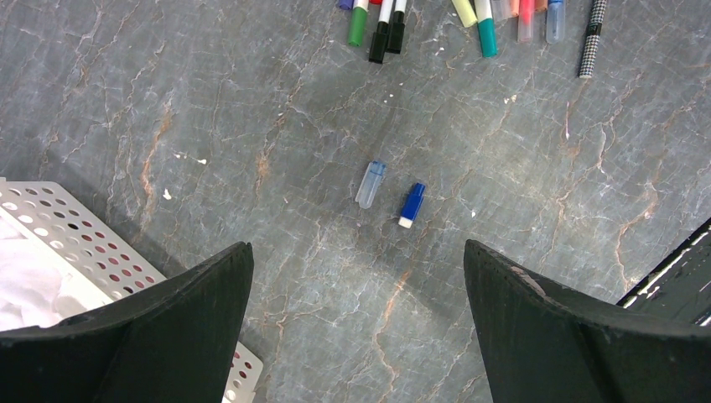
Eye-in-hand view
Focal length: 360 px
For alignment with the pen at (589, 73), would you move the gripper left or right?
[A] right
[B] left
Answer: A
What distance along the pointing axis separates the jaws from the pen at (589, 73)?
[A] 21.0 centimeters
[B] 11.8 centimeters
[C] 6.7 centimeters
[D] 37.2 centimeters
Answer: A
